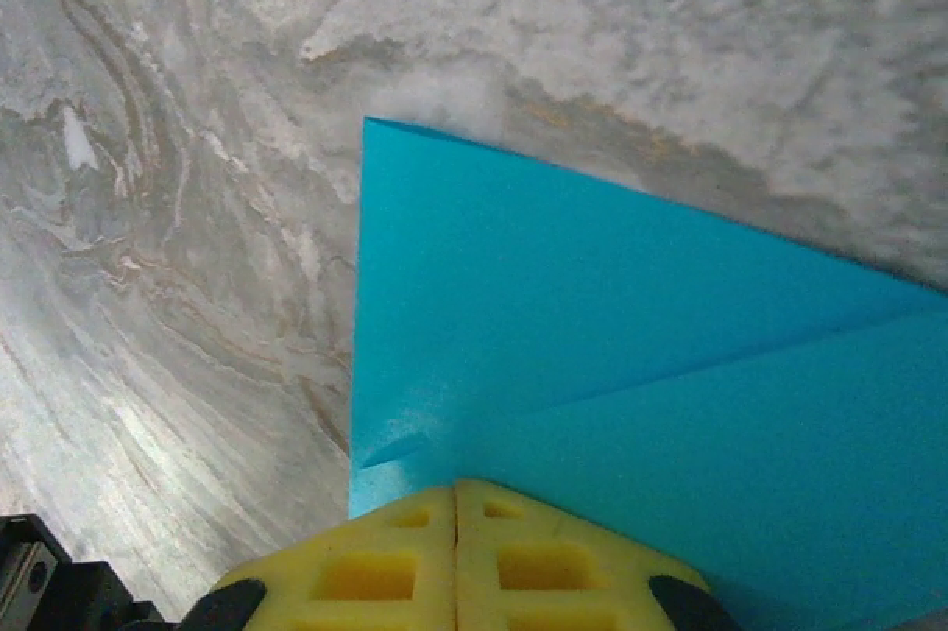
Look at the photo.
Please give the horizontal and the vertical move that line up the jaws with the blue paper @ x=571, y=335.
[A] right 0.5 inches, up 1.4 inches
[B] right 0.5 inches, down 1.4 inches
A
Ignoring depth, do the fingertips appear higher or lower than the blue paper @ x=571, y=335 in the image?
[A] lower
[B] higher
A
